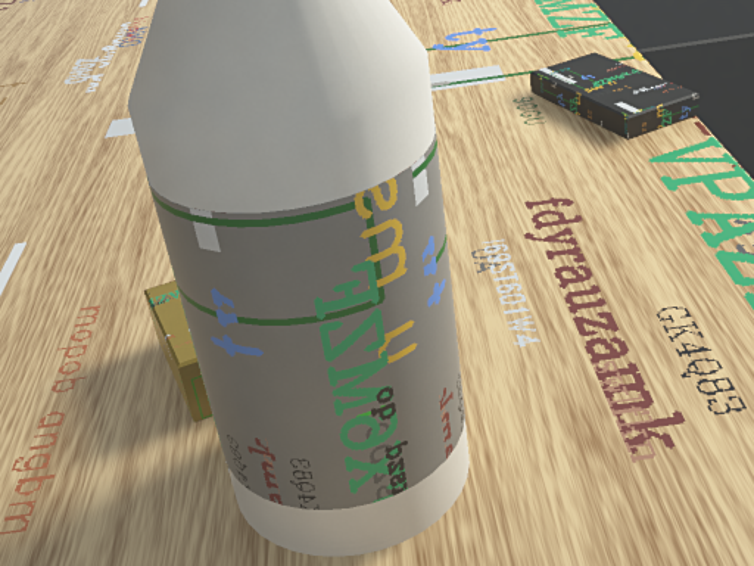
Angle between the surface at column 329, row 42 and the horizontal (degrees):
60°
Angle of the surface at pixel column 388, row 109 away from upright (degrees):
0°
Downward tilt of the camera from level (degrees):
32°
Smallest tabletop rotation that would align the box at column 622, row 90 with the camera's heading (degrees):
21°
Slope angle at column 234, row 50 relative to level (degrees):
60°
